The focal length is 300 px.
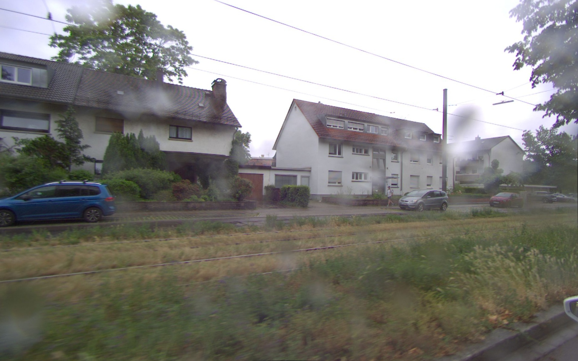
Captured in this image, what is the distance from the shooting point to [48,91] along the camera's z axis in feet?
60.9

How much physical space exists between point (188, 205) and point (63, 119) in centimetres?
930

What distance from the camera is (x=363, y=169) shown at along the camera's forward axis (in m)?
32.4

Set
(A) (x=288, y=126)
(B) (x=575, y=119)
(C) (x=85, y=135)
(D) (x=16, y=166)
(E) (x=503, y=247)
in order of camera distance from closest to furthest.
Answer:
(E) (x=503, y=247) → (B) (x=575, y=119) → (D) (x=16, y=166) → (C) (x=85, y=135) → (A) (x=288, y=126)

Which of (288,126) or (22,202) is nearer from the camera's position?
(22,202)

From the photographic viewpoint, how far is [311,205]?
22077mm

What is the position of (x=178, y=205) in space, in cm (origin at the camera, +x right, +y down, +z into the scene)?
(-685, 136, 1799)

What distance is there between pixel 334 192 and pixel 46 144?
22.9m

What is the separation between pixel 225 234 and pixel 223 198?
35.2 ft

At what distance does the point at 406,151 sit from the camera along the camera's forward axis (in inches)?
1400

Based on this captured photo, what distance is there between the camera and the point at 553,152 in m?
52.8

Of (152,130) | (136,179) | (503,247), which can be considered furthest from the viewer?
(152,130)

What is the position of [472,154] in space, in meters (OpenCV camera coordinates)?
(35.27, -5.23, 57.64)

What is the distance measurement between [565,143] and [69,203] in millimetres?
69766

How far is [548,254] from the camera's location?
467 cm

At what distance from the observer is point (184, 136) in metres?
23.1

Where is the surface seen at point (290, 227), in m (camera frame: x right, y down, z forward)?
(-0.01, 1.66, 11.31)

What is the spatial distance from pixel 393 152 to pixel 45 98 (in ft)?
105

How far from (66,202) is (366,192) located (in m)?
26.1

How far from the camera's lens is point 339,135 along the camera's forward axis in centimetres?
3020

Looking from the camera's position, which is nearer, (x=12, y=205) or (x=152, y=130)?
(x=12, y=205)

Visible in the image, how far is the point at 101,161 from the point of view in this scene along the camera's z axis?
2054cm

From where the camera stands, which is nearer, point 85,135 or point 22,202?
point 22,202
